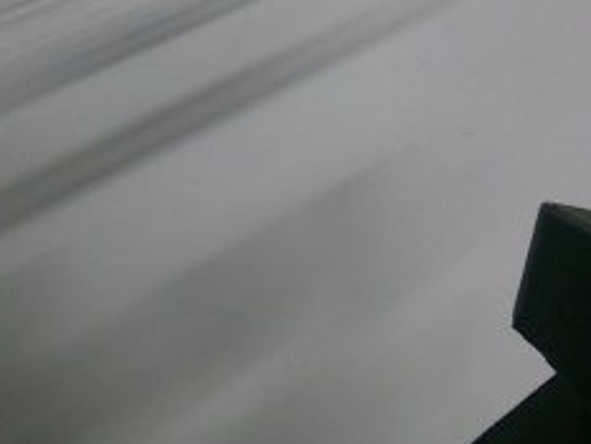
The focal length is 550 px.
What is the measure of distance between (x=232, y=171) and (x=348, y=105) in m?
0.034

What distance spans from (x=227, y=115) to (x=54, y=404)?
0.070 metres

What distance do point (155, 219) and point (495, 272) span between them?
8.8 centimetres

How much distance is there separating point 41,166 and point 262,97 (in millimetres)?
50

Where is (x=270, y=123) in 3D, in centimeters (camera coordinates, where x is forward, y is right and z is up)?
(12.5, -0.6, 2.2)

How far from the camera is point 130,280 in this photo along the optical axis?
0.356 feet

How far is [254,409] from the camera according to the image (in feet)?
0.383

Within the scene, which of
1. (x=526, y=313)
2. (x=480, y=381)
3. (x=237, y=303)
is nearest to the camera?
(x=526, y=313)

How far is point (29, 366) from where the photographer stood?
99 mm

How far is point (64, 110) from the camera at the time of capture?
0.349ft

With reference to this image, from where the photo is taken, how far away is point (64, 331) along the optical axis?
0.102 metres

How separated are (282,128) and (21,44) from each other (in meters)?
0.057

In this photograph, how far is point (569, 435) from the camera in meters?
0.153

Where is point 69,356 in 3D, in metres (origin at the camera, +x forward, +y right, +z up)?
(0.102, -0.044, -0.026)

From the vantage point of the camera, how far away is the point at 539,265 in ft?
0.302

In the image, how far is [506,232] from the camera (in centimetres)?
15.0

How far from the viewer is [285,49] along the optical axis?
5.05 inches

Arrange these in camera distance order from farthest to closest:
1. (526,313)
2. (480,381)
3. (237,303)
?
(480,381) → (237,303) → (526,313)

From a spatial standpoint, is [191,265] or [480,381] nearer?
[191,265]

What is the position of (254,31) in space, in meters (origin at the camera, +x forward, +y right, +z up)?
(0.125, -0.010, 0.043)

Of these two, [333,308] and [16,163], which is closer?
[16,163]

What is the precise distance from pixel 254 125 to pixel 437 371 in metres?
0.073

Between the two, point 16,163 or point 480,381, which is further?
point 480,381
